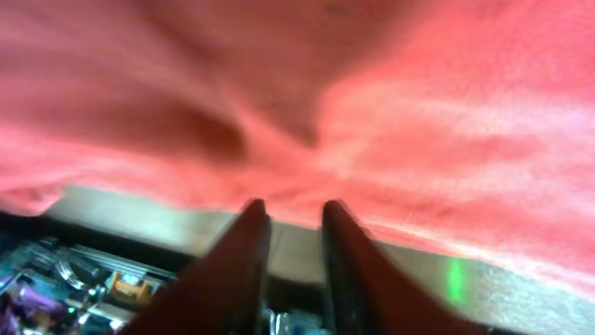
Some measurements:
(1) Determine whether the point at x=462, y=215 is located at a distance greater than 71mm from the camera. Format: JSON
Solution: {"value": true}
